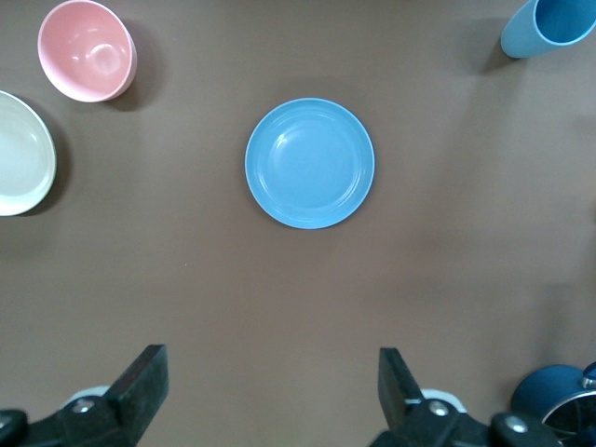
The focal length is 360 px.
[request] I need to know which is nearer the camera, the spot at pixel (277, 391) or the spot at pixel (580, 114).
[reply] The spot at pixel (580, 114).
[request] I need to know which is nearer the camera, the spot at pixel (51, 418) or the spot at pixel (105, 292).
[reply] The spot at pixel (51, 418).
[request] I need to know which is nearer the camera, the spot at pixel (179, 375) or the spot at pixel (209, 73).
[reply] The spot at pixel (209, 73).
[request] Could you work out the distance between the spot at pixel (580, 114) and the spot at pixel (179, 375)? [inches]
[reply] 31.3 inches.
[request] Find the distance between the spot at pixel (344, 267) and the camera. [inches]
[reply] 23.8 inches.
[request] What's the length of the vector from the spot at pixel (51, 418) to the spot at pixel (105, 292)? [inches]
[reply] 23.7 inches.
